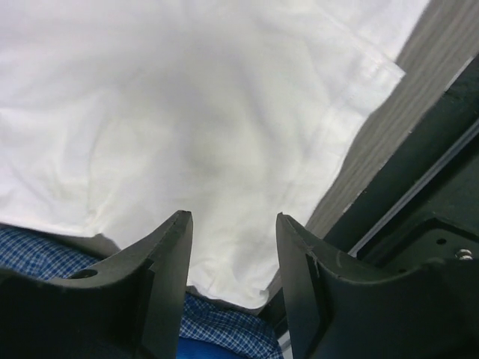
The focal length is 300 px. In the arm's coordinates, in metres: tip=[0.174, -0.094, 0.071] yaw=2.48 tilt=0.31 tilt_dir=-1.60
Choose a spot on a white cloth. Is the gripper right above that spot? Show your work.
White cloth: pixel (221, 111)
Where the gripper would land: (251, 156)
Gap right in the picture ~ -0.019 m
Gap up in the picture ~ 0.031 m
Picture right, in the arm's axes = (cos(yaw), sin(yaw)) = (cos(2.48), sin(2.48)) = (-0.789, 0.614)
Picture up, in the arm's axes = (-sin(yaw), cos(yaw)) = (-0.614, -0.789)
Move = gap right * picture right + gap up * picture up = -0.019 * (-0.789, 0.614) + 0.031 * (-0.614, -0.789) = (-0.004, -0.036) m
Goal = tip + move = (0.174, -0.094) + (-0.004, -0.036) = (0.170, -0.130) m
Distance to move = sqrt((-0.004)**2 + (-0.036)**2) = 0.036 m
Lined up (within 0.02 m)? 0.036 >= 0.02, so no
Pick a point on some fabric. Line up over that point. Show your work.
Fabric: pixel (27, 253)
Where the gripper would land: (251, 156)
Gap right in the picture ~ -0.197 m
Gap up in the picture ~ -0.109 m
Picture right, in the arm's axes = (cos(yaw), sin(yaw)) = (cos(2.48), sin(2.48)) = (-0.789, 0.614)
Picture up, in the arm's axes = (-sin(yaw), cos(yaw)) = (-0.614, -0.789)
Move = gap right * picture right + gap up * picture up = -0.197 * (-0.789, 0.614) + (-0.109) * (-0.614, -0.789) = (0.222, -0.035) m
Goal = tip + move = (0.174, -0.094) + (0.222, -0.035) = (0.396, -0.129) m
Distance to move = sqrt(0.222**2 + (-0.035)**2) = 0.225 m
Lined up before the move (within 0.02 m)? 0.225 >= 0.02, so no
